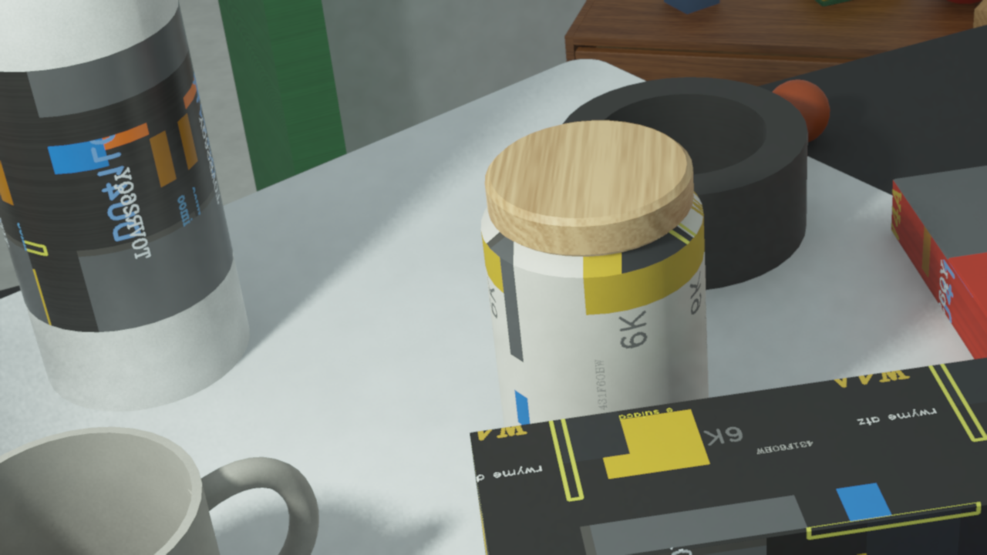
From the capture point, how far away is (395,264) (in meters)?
0.74

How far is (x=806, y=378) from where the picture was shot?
2.102ft

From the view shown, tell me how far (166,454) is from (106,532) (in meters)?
0.05

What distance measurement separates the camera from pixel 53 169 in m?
0.60

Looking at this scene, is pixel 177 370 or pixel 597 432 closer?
pixel 597 432

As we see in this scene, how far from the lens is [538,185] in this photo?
21.62 inches

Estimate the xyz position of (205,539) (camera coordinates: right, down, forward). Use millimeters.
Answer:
(-87, 79, 487)

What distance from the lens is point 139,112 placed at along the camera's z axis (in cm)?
60.4

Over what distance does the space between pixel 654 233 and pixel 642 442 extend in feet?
0.24

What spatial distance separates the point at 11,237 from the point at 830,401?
32.7 centimetres

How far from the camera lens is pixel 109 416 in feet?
2.18

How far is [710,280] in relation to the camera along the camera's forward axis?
0.70 meters

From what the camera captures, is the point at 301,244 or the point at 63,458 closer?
the point at 63,458

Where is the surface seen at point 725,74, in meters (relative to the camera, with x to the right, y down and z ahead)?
(0.245, -0.215, 1.712)

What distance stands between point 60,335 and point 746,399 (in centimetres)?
28.9

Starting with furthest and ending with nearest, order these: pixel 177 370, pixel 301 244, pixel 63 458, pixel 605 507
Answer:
1. pixel 301 244
2. pixel 177 370
3. pixel 63 458
4. pixel 605 507

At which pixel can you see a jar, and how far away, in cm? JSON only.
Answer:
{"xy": [594, 272], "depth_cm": 53.5}

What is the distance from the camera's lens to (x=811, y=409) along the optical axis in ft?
1.68
